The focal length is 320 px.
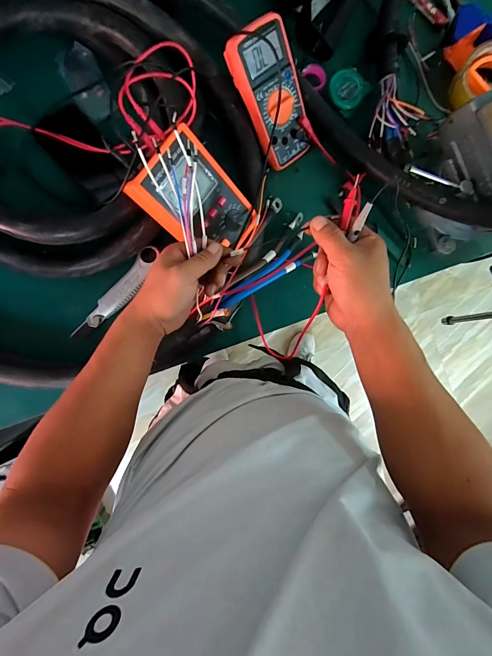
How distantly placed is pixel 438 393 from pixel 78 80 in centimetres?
64.1

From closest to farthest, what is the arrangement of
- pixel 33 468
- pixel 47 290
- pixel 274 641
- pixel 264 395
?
pixel 274 641 < pixel 33 468 < pixel 264 395 < pixel 47 290

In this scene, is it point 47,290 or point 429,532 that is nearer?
point 429,532

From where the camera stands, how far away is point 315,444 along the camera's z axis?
307 mm

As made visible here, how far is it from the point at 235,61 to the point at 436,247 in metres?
0.411

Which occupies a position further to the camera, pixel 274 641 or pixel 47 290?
pixel 47 290

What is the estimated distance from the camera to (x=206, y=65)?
435 mm

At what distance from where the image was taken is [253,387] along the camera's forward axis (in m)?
0.378

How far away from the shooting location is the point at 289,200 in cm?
51.8

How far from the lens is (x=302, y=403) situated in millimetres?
354

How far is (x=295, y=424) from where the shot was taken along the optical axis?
0.318 meters

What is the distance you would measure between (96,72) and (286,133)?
0.989 ft

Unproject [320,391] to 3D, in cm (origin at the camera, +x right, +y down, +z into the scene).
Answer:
(10.9, 9.3, 46.0)

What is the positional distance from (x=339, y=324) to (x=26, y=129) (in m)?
0.509

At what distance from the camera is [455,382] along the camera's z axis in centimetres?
138.9

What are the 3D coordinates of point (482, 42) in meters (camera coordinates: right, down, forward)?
(0.377, -0.454, 0.501)

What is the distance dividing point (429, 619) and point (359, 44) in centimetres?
70.8

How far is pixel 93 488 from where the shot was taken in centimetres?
30.4

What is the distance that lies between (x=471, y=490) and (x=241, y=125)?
0.521 metres

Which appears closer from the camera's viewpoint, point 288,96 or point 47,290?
point 288,96

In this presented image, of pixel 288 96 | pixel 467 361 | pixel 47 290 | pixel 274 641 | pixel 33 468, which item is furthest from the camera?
pixel 467 361

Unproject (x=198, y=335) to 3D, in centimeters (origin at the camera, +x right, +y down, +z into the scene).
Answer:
(-6.8, 1.1, 45.7)

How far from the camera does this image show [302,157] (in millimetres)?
511
